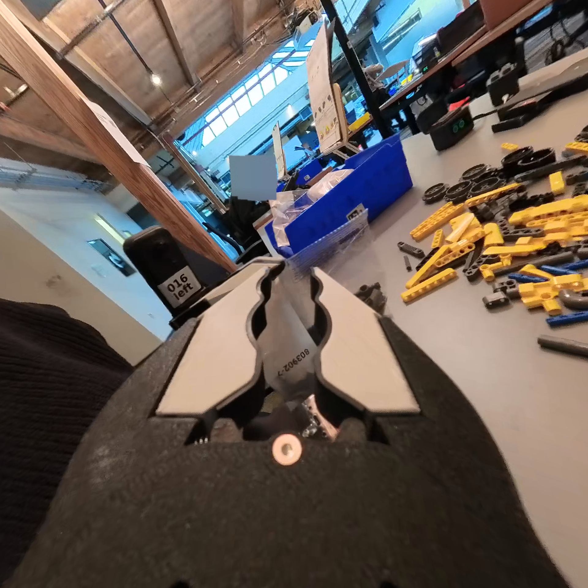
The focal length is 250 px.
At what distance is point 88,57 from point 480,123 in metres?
4.899

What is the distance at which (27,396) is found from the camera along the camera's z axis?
182 millimetres

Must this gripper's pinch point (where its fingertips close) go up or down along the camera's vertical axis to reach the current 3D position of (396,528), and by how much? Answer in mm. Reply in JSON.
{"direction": "down", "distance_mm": 54}

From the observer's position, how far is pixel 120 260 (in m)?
4.397

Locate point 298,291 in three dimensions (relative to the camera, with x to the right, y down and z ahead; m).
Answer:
(0.003, -0.002, 0.164)

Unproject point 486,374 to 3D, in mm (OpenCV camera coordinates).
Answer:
(127, 53, 163)

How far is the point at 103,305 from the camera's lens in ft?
11.580

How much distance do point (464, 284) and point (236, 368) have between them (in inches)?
9.35

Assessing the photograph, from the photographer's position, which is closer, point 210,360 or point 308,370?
point 210,360

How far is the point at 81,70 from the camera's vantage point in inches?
115.50

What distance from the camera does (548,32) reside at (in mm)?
3471

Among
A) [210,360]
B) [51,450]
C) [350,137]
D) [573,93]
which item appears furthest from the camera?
[350,137]

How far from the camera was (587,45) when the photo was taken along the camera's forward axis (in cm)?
247.7

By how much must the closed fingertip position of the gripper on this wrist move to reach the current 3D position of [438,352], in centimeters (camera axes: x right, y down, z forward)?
(11.4, 6.1, 4.3)

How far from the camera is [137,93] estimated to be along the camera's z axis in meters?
4.360

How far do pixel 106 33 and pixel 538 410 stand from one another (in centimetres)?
514.2

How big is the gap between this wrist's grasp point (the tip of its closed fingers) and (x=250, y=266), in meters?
0.035

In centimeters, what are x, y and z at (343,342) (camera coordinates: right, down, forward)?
(1.7, 1.7, 8.4)

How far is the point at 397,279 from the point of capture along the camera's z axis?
300 millimetres

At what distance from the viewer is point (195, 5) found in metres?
3.672

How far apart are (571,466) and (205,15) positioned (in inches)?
243.69

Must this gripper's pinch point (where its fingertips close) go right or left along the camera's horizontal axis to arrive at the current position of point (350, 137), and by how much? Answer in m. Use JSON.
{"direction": "right", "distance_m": 0.950}

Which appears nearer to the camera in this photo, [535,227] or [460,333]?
[460,333]

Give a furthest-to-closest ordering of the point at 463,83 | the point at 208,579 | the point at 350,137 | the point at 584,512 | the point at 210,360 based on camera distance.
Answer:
the point at 350,137
the point at 463,83
the point at 584,512
the point at 210,360
the point at 208,579

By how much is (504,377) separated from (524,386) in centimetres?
1.0

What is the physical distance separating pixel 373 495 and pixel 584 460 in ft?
0.462
